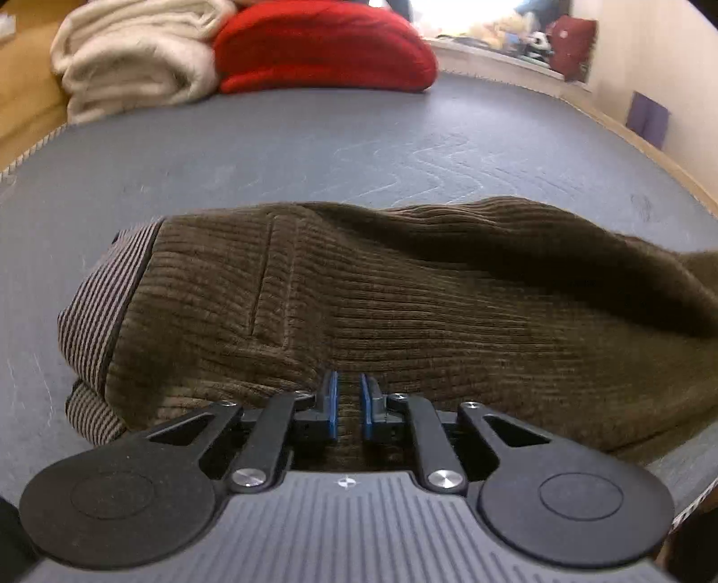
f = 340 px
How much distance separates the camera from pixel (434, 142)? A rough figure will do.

Close to 48 centimetres.

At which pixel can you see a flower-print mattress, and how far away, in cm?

This photo doesn't show any flower-print mattress.

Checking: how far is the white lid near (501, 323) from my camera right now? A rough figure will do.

I can't spot any white lid.

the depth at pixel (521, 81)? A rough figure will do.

Pixel (521, 81) sits about 115 centimetres away.

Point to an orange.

This image doesn't seem to have an orange in it.

